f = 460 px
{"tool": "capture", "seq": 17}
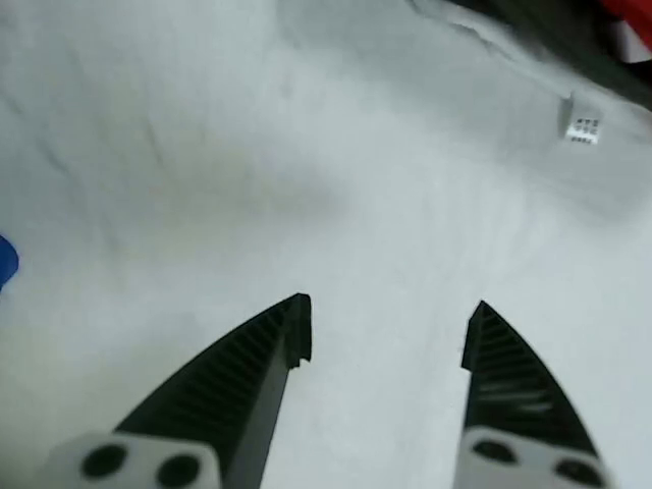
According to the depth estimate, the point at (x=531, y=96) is 18.2 centimeters from the camera.
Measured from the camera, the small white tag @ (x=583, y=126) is 18.3 centimeters away.
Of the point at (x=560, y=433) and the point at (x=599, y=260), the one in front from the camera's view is the point at (x=560, y=433).
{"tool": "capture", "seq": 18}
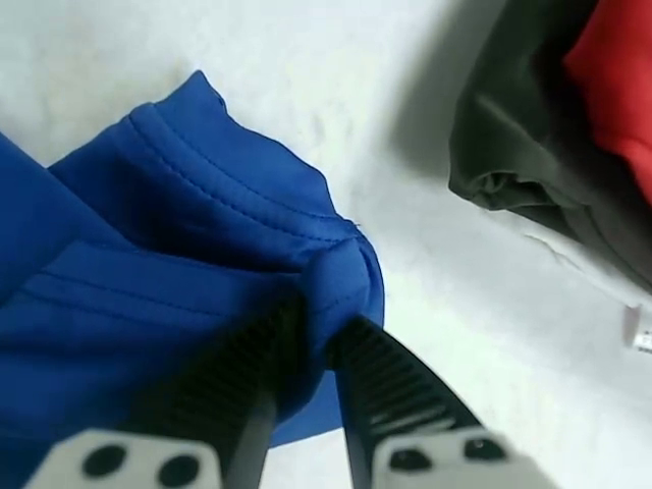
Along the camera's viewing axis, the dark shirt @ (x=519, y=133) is 13.3 centimeters out.
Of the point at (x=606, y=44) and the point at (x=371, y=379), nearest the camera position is the point at (x=371, y=379).
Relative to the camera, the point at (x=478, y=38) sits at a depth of 18.7 centimeters.
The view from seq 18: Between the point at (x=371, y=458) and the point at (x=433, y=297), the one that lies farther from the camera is the point at (x=433, y=297).
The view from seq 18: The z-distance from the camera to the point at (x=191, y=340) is 13.0 centimeters.
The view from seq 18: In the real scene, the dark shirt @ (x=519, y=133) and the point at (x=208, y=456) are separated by 11.5 centimeters, point to point.
